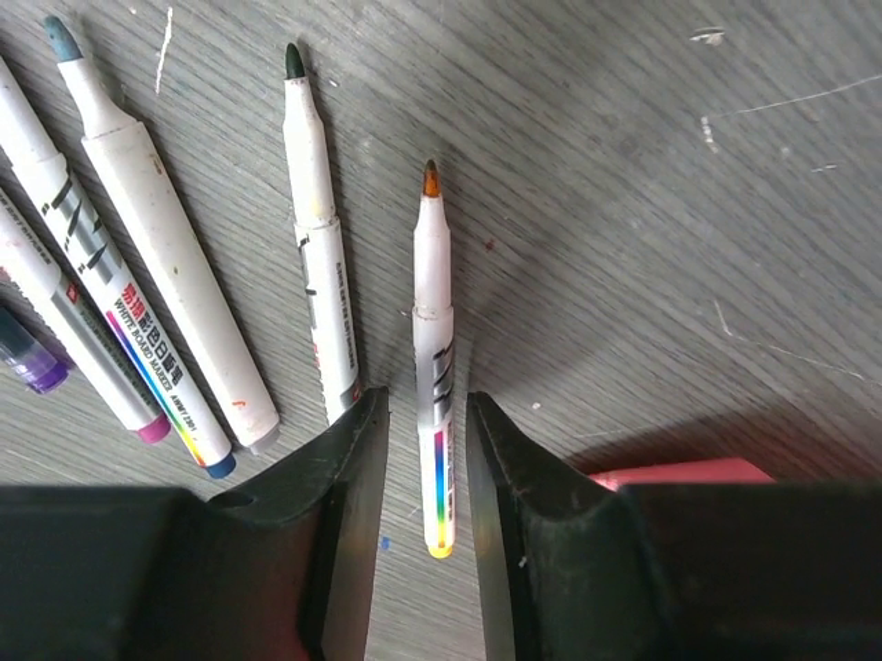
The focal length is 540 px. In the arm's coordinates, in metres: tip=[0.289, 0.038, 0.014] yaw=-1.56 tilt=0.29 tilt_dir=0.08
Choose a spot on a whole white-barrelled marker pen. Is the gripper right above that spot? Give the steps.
Whole white-barrelled marker pen: pixel (120, 150)
Where the gripper would land: (425, 401)
Offset right in the picture ≈ -0.061 m
Offset up in the picture ≈ 0.069 m
Picture right, in the arm's axes = (cos(yaw), sin(yaw)) = (cos(-1.56), sin(-1.56)) = (0.011, -1.000)
Picture up, in the arm's axes = (-sin(yaw), cos(yaw)) = (1.000, 0.011)
Move = offset right * picture right + offset up * picture up = -0.061 * (0.011, -1.000) + 0.069 * (1.000, 0.011) = (0.068, 0.062) m
Target = tip + move = (0.289, 0.038) + (0.068, 0.062) = (0.357, 0.100) m
Distance to move = sqrt(0.068^2 + 0.062^2) = 0.092 m
Lined up (within 0.02 m)? 0.092 >= 0.02, so no
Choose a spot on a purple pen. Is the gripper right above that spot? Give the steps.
Purple pen: pixel (37, 368)
Where the gripper would land: (425, 401)
Offset right in the picture ≈ -0.108 m
Offset up in the picture ≈ 0.008 m
Picture right, in the arm's axes = (cos(yaw), sin(yaw)) = (cos(-1.56), sin(-1.56)) = (0.011, -1.000)
Picture up, in the arm's axes = (-sin(yaw), cos(yaw)) = (1.000, 0.011)
Move = offset right * picture right + offset up * picture up = -0.108 * (0.011, -1.000) + 0.008 * (1.000, 0.011) = (0.007, 0.108) m
Target = tip + move = (0.289, 0.038) + (0.007, 0.108) = (0.296, 0.146) m
Distance to move = sqrt(0.007^2 + 0.108^2) = 0.108 m
Lined up (within 0.02 m)? 0.108 >= 0.02, so no
